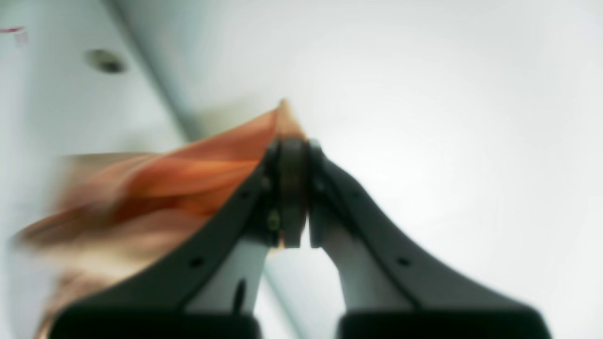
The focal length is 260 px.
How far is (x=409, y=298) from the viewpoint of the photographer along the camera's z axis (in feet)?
0.162

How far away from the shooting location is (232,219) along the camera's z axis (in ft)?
0.243

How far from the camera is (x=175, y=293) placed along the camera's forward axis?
0.050 m

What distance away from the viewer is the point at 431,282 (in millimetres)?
53

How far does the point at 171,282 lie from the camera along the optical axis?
5.2cm
